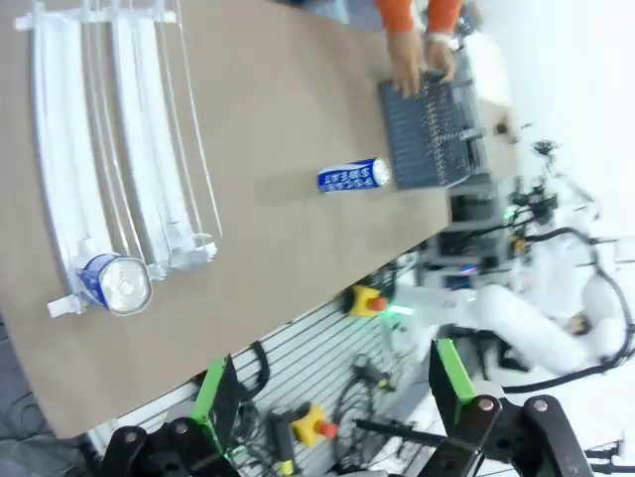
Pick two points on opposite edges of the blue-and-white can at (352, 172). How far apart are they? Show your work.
Physical size ≈ 4.8 cm
Edges: (351, 162), (355, 189)
Apparent size = √((355 − 351)² + (189 − 162)²) = 27 px
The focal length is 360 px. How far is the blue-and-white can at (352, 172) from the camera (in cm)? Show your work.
Distance = focal length × physical size ÷ apparent size = 360 × 4.8 ÷ 27 = 64.0 cm
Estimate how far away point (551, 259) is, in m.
2.462
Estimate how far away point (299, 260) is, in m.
0.640
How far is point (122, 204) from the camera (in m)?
0.396
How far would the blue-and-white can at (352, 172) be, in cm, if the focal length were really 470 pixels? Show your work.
Distance = focal length × physical size ÷ apparent size = 470 × 4.8 ÷ 27 = 83.6 cm
